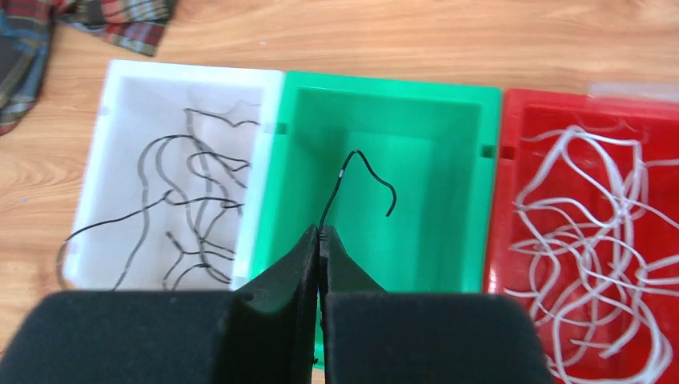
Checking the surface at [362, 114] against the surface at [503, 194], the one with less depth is the surface at [503, 194].
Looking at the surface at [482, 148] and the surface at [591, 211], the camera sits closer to the surface at [482, 148].
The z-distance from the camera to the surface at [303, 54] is 28.5cm.
